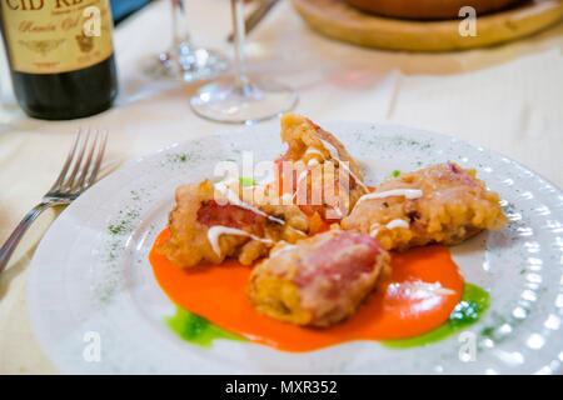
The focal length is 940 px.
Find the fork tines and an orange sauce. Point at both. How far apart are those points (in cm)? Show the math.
Fork tines: at (81, 163), depth ≈ 59.1 cm
Orange sauce: at (364, 324), depth ≈ 44.4 cm
Gap in the image plane ≈ 18.5 cm
Depth gap = 59.1 - 44.4 = 14.7 cm
Total distance = √(gap in the image plane² + depth gap²) = √(18.5² + 14.7²) = 23.6 cm
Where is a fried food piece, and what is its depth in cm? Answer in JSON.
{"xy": [427, 209], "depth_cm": 48.9}
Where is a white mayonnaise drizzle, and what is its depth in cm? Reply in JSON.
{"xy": [392, 193], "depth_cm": 49.9}
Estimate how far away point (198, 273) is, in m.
0.480
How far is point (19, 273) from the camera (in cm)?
49.4
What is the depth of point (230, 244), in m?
0.483
